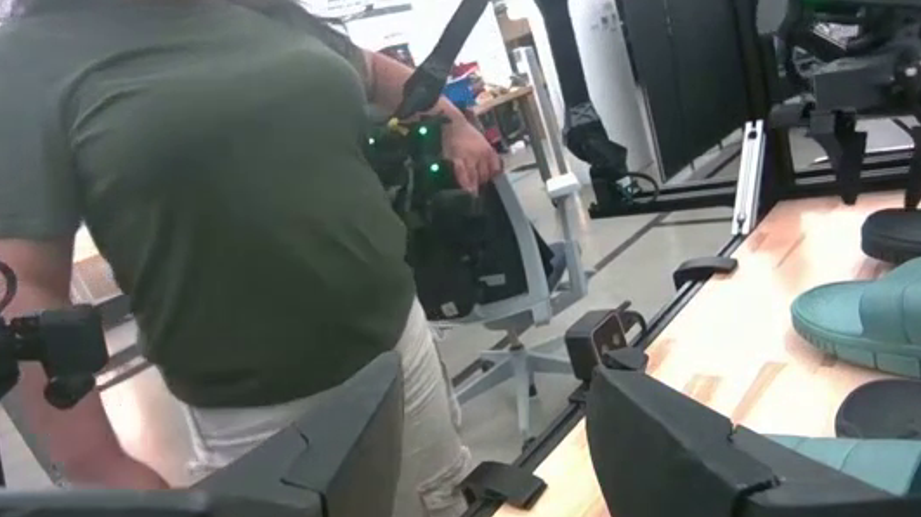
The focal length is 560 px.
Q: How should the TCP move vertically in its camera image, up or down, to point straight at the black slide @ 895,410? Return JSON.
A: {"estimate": "down"}
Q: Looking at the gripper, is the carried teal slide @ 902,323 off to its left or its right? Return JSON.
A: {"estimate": "right"}
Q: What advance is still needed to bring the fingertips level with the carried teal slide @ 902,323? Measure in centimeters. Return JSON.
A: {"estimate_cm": 21.9}
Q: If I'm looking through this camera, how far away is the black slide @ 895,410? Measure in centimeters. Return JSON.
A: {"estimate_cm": 33.3}
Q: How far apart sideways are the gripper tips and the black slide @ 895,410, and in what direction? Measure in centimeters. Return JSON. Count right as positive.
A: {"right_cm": 26.4}
